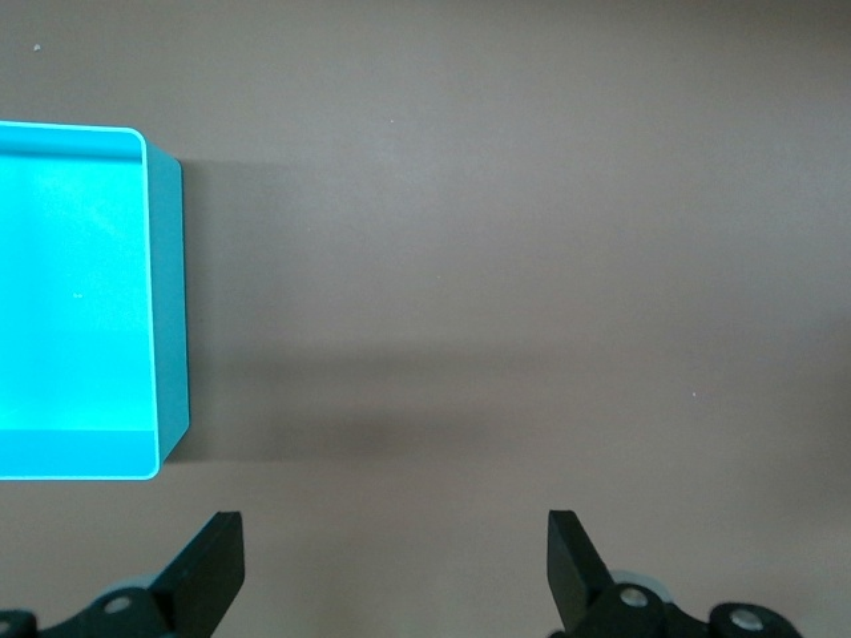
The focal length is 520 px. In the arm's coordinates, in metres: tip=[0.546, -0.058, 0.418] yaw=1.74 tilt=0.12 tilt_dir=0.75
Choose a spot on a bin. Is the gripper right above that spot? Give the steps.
Bin: at (166, 306)
Going straight down, the gripper lands at: (395, 310)
Error right in the image ≈ -0.225 m
Error up in the image ≈ 0.020 m
Image right, in the arm's axes = (cos(yaw), sin(yaw)) = (cos(1.74), sin(1.74)) = (-0.168, 0.986)
Image up, in the arm's axes = (-sin(yaw), cos(yaw)) = (-0.986, -0.168)
Move = error right × image right + error up × image up = -0.225 × (-0.168, 0.986) + 0.020 × (-0.986, -0.168) = (0.018, -0.225) m
New position = tip + move = (0.546, -0.058) + (0.018, -0.225) = (0.564, -0.283) m
Length of the move = √(0.018² + (-0.225)²) = 0.226 m
Lined up (within 0.02 m)? 0.226 ≥ 0.02, so no
